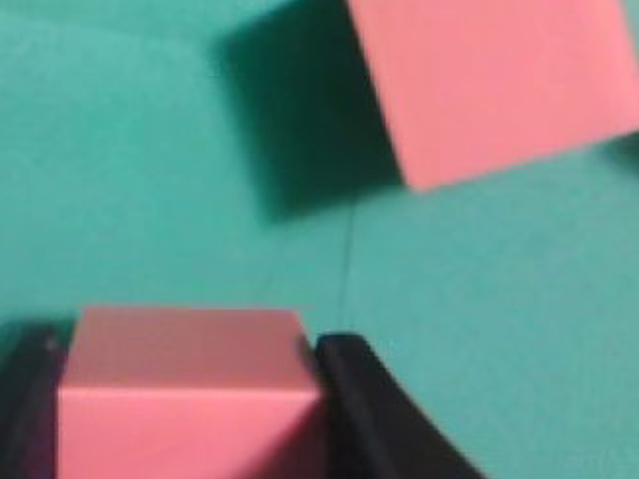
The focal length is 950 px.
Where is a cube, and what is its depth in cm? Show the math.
Position in the image: (187, 407)
Endpoints: (59, 464), (324, 464)
Size in pixels = 324 − 59 = 265 px
Real size ≈ 2.9 cm
Distance from the camera = focal length × real size ÷ size in pixels = 950 × 2.9 ÷ 265 = 10.4 cm
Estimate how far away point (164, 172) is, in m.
0.157
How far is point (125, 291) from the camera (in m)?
0.161
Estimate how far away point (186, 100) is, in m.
0.154
